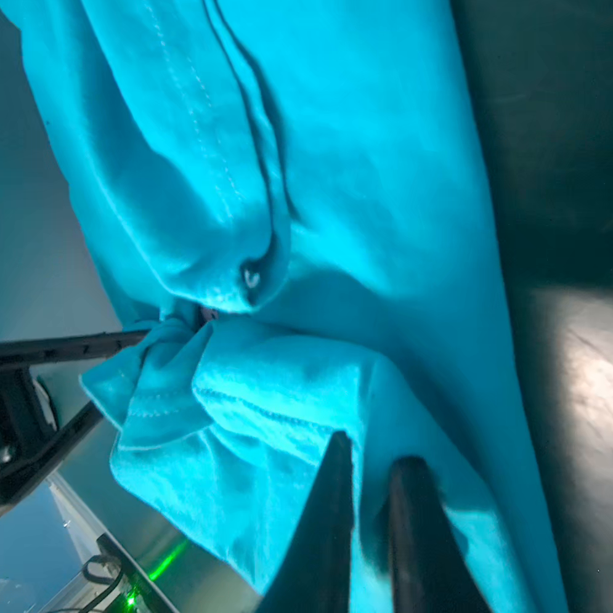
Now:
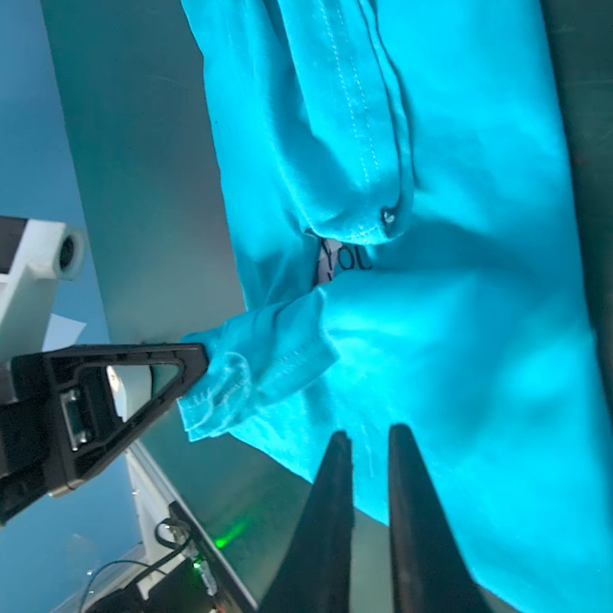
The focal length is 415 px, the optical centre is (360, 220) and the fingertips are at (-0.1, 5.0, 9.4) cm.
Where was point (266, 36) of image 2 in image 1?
[71, 8]
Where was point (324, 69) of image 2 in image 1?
[146, 60]
